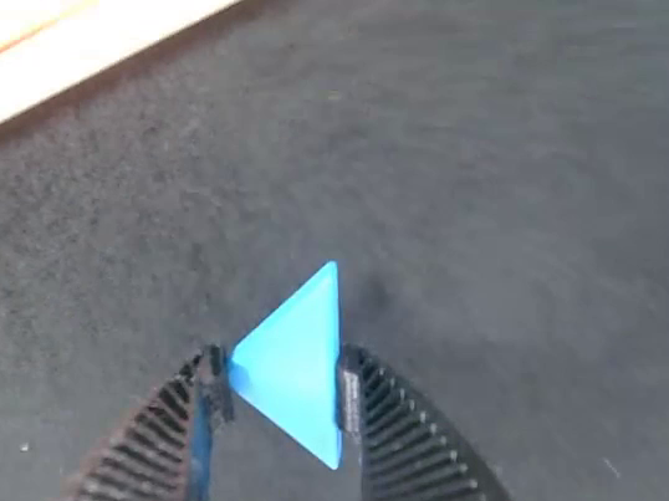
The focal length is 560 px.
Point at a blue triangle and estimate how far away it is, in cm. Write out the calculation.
Pixel: (264, 363)
Edges: (230, 366), (334, 364)
Size in pixels = √((334 − 230)² + (366 − 364)²) = 104 px
Real size ≈ 2.4 cm
Distance from the camera = focal length × real size ÷ size in pixels = 560 × 2.4 ÷ 104 = 12.9 cm
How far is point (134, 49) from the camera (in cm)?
11.9
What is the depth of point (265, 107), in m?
0.123
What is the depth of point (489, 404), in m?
0.155
